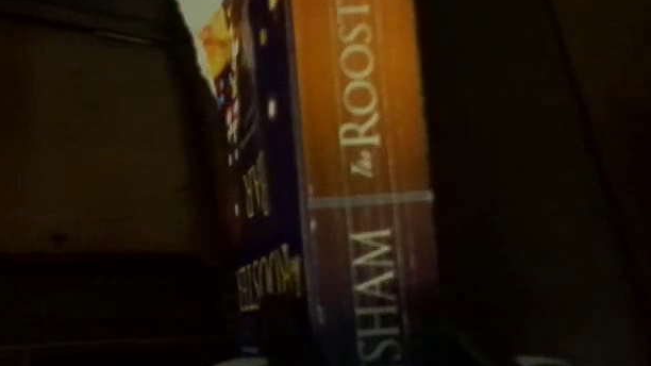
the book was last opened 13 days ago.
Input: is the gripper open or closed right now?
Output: it looks open, with the two pale tips at the bottom edge set well apart.
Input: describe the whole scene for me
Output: a thick book stands upright in a dim, brownish setting, with its orange and purple spine facing the camera. its dark front cover, with some lettering on it, is seen at a steep angle on the left. the surroundings are mostly too dark to make out, apart from a bright patch near the top.
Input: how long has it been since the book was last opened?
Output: 13 days
Input: Tell me how far into the scene the book at <355, 60> sits, measured from the camera. No need to be exact. Reply in plain English.
Output: The estimated depth of the book at <355, 60> from the camera is 154 millimeters.
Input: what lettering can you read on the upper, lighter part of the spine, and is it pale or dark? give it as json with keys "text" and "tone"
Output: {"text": "The Roost", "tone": "pale"}
